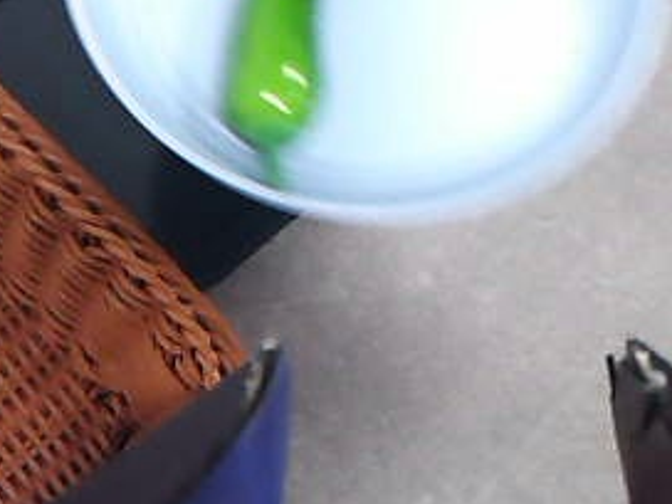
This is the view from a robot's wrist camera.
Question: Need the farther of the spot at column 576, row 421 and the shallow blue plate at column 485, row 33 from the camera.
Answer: spot at column 576, row 421

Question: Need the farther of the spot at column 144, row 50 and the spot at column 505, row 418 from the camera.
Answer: spot at column 505, row 418

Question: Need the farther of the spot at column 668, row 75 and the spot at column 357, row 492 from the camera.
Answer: spot at column 668, row 75

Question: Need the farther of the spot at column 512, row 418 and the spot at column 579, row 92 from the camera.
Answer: spot at column 512, row 418

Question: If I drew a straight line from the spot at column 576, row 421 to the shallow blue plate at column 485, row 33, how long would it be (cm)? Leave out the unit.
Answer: 15.4

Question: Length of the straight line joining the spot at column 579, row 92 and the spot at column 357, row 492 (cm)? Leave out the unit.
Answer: 16.5

